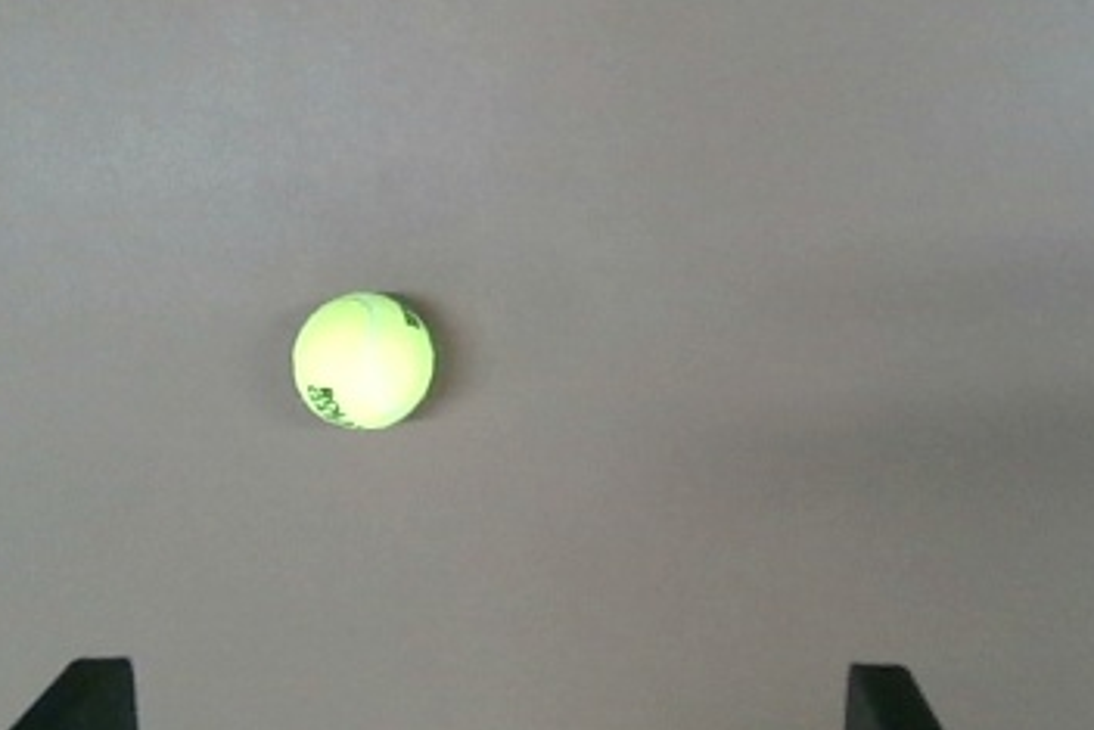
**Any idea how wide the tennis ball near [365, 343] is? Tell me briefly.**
The tennis ball near [365, 343]: about 6.8 centimetres.

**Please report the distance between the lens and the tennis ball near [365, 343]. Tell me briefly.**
Close to 57.8 centimetres.

